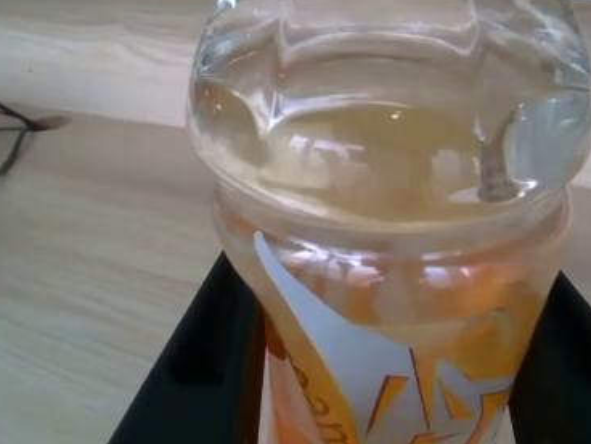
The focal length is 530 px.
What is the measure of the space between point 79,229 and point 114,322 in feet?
0.42

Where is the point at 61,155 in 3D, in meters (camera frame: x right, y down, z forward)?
(-0.240, -0.068, 0.568)

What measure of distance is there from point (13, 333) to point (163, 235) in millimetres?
122

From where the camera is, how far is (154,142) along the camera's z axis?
576 mm

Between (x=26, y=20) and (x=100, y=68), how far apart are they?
0.358ft

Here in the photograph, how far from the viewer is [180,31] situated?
543mm

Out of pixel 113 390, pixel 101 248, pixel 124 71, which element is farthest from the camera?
pixel 124 71

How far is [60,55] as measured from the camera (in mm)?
647

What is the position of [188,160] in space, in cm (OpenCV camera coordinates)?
(-10.3, -5.9, 52.8)

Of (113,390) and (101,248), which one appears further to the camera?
(101,248)

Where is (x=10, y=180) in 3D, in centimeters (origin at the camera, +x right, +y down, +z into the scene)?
(-26.9, -3.8, 52.4)

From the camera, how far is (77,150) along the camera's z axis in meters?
0.57

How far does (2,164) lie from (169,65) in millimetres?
194

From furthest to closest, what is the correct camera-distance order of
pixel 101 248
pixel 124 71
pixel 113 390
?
pixel 124 71 → pixel 101 248 → pixel 113 390

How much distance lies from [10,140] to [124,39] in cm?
17.4

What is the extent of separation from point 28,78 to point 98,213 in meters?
0.34

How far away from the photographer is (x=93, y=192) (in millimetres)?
488

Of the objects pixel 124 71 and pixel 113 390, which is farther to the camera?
pixel 124 71

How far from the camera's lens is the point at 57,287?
367 mm

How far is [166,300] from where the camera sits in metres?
0.34

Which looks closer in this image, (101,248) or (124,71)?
(101,248)

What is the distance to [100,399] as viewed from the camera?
0.912 ft

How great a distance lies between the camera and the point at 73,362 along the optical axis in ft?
0.99
